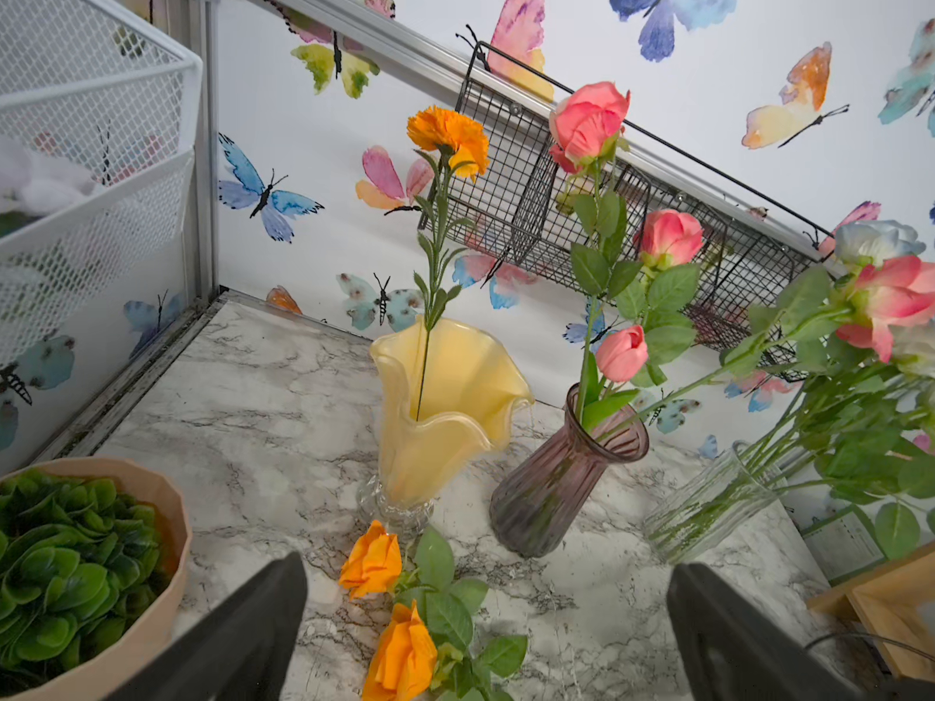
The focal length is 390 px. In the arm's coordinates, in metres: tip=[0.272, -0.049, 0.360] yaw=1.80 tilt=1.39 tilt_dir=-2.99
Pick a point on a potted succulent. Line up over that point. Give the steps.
Potted succulent: at (28, 583)
Where the gripper would land: below the image
Gap right in the image ≈ -0.187 m
Gap up in the image ≈ 0.060 m
Image right, in the arm's axes = (cos(yaw), sin(yaw)) = (cos(1.80), sin(1.80)) = (-0.227, 0.974)
Image up, in the arm's axes = (-sin(yaw), cos(yaw)) = (-0.974, -0.227)
Move = gap right × image right + gap up × image up = -0.187 × (-0.227, 0.974) + 0.060 × (-0.974, -0.227) = (-0.016, -0.196) m
Target = tip + move = (0.272, -0.049) + (-0.016, -0.196) = (0.256, -0.245) m
Distance to move = √((-0.016)² + (-0.196)²) = 0.197 m
Lined up before moving (within 0.02 m)? 0.197 ≥ 0.02, so no
